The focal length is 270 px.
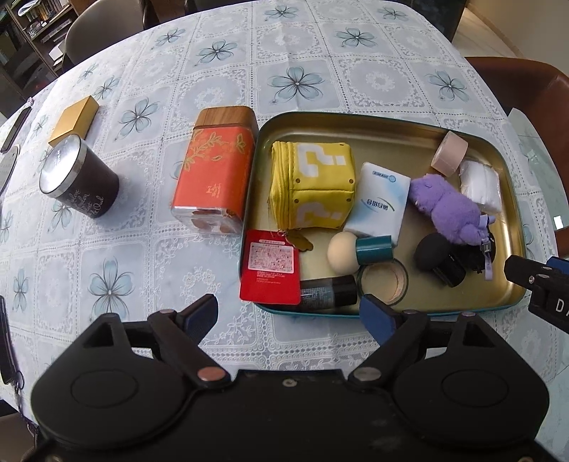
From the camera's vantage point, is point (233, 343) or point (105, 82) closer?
point (233, 343)

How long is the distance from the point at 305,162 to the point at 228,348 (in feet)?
0.605

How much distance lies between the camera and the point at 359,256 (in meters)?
0.221

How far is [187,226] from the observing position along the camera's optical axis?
0.829ft

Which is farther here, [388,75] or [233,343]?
[388,75]

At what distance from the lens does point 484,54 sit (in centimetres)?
141.7

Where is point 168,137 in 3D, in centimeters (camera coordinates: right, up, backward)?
(-16.7, 13.4, -32.0)

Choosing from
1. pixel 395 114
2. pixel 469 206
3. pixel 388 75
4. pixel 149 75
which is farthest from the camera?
pixel 149 75

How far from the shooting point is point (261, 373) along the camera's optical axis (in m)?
0.061

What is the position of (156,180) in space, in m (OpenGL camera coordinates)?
(-0.169, 0.069, -0.300)

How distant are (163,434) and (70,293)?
0.355m

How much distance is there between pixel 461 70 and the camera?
1.118 feet

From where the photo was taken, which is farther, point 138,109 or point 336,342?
point 138,109

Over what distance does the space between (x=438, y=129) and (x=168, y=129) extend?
1.154 feet

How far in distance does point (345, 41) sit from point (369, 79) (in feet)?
0.388

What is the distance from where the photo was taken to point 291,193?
205 millimetres

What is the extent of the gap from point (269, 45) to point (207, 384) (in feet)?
1.575

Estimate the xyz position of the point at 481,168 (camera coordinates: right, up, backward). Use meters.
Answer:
(0.228, 0.079, -0.250)

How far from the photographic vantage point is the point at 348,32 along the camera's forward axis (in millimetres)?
377

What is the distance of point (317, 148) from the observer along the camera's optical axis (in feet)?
0.706

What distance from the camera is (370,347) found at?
22.8 cm

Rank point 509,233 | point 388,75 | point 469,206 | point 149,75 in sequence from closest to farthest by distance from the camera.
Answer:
point 469,206
point 509,233
point 388,75
point 149,75

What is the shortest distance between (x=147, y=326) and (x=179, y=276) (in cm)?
18.4
